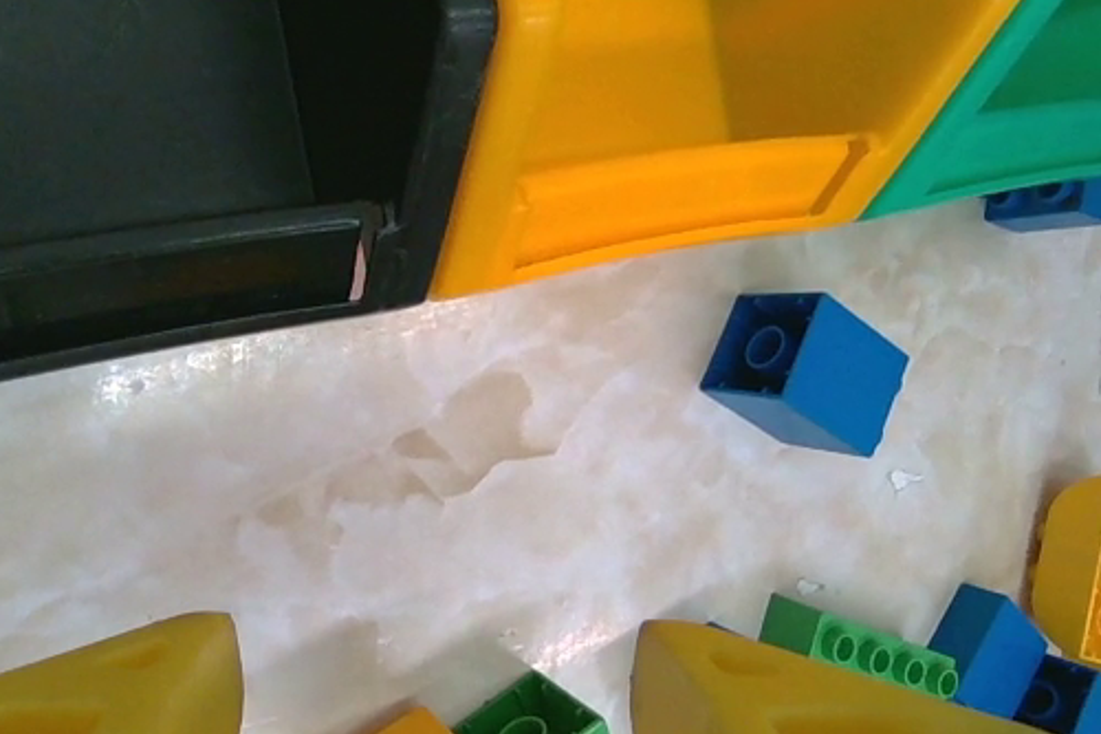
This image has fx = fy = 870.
More than 10 centimetres wide: is that true of the blue lego seen at [800, 364]?

nope

How far off is the blue lego seen at [800, 364] from whoever took this picture? (Unit: cm)

22.5 centimetres

Please identify which of the green brick seen at [793, 624] and the black container is nearest the camera.

the black container

